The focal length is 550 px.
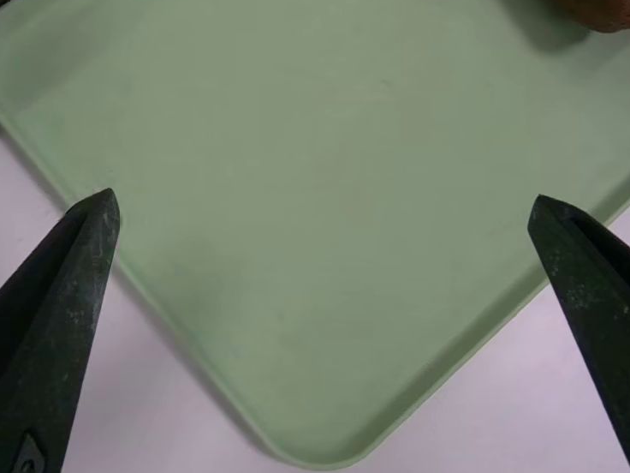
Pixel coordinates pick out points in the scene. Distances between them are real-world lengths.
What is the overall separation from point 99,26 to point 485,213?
21.5cm

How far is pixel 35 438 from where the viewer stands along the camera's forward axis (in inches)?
2.98

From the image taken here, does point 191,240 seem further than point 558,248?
Yes

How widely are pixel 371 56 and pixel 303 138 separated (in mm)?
57

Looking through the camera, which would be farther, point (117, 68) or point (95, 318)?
point (117, 68)

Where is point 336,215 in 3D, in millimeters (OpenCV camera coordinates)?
(10, -10, 272)

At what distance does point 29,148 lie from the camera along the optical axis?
0.248 metres

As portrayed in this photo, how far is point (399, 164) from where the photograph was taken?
280mm

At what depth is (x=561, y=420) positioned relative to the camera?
0.276 metres

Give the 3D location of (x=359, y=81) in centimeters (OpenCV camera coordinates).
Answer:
(2.3, -7.9, 28.3)

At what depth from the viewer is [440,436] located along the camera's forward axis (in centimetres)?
26.7

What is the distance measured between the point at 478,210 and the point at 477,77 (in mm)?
71

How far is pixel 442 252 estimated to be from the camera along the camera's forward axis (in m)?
0.277

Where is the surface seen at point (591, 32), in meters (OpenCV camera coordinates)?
(0.151, -0.111, 0.307)

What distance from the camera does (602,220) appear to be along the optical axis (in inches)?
11.33

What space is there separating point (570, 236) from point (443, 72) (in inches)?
8.03

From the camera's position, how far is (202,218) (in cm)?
26.3

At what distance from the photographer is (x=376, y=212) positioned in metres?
0.275

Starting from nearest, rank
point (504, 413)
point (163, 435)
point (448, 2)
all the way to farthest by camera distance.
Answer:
point (163, 435), point (504, 413), point (448, 2)

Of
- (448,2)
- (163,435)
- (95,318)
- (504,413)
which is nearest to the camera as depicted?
(95,318)

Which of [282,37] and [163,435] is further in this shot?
[282,37]

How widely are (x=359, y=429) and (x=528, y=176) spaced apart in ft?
0.503

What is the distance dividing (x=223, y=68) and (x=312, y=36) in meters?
0.049
